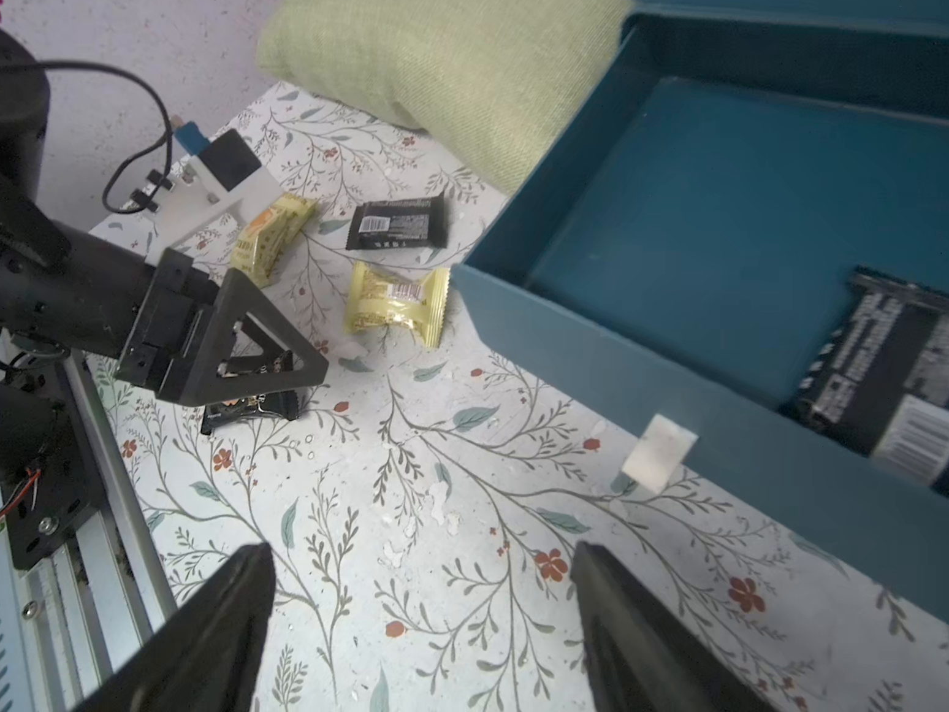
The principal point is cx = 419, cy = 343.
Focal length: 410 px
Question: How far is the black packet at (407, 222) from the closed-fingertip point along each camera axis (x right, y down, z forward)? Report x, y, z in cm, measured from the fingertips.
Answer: -1.2, -14.2, 25.8

